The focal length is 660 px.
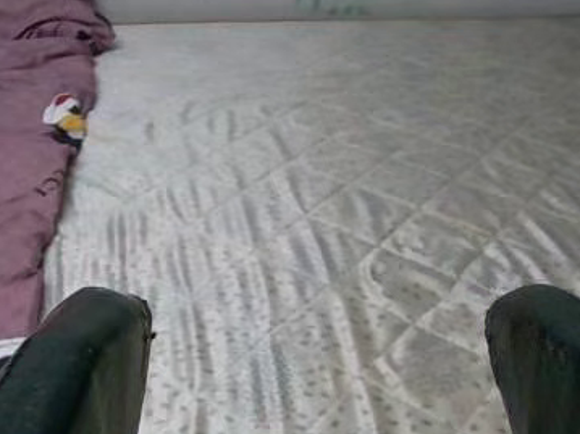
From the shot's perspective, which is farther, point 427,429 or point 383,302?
point 383,302

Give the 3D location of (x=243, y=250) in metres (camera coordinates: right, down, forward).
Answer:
(-0.050, 0.037, 0.707)

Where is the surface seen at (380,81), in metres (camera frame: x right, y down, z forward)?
(0.150, -0.222, 1.121)

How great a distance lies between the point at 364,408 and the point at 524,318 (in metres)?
0.463

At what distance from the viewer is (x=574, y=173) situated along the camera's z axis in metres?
0.885

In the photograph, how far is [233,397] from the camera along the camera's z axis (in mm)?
538

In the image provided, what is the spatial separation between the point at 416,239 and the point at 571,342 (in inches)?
26.22

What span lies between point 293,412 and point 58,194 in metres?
0.402

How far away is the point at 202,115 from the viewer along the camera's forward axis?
0.984 metres

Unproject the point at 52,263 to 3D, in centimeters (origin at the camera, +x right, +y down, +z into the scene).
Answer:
(-24.6, 4.9, 67.9)

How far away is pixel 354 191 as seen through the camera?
2.686 ft

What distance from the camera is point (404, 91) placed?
1.092 metres

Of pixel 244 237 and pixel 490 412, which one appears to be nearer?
pixel 490 412

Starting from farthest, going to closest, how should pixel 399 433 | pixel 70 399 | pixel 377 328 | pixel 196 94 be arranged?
1. pixel 196 94
2. pixel 377 328
3. pixel 399 433
4. pixel 70 399

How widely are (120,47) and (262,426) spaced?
87.7 cm

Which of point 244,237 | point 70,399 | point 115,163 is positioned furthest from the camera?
point 115,163

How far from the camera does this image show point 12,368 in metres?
0.071

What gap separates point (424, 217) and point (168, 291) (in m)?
0.312

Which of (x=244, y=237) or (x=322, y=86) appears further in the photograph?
(x=322, y=86)

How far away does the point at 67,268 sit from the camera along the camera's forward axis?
0.674 metres

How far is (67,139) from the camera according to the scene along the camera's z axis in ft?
2.908

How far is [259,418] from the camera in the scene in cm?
52.1

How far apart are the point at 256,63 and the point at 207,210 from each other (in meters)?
0.466
